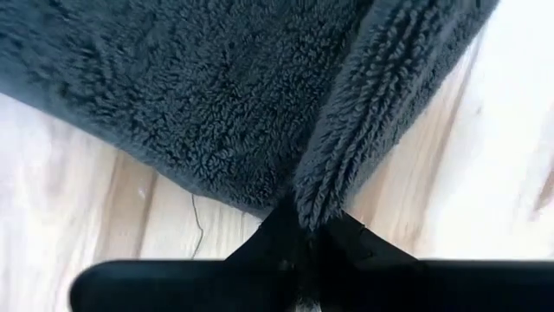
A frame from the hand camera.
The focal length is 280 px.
Where along the depth axis is the surface at (314, 113), counting from the camera?
a: 121 millimetres
b: 78 millimetres
c: 286 millimetres
d: 186 millimetres

a

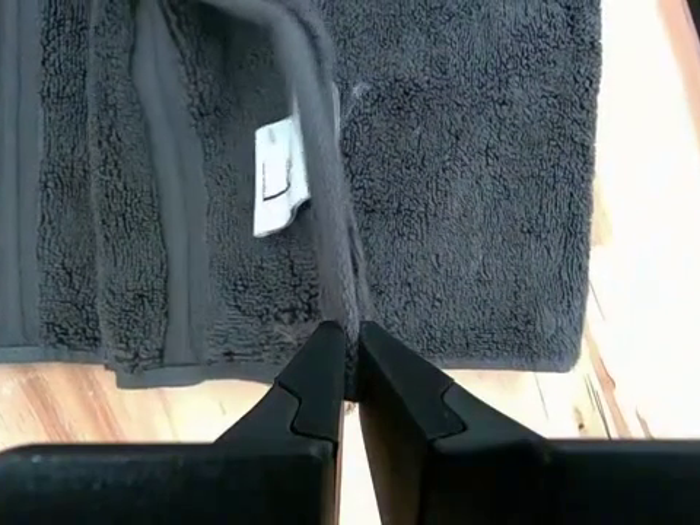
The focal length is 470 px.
Where along the depth axis is the surface at (356, 70), counting from the camera?
a: 222 millimetres
b: 418 millimetres

a

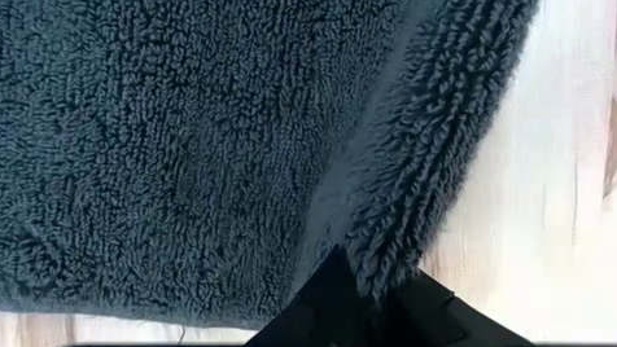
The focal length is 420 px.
Where along the depth axis is the surface at (414, 201), counting from the camera?
a: 146 millimetres
b: 93 millimetres

b

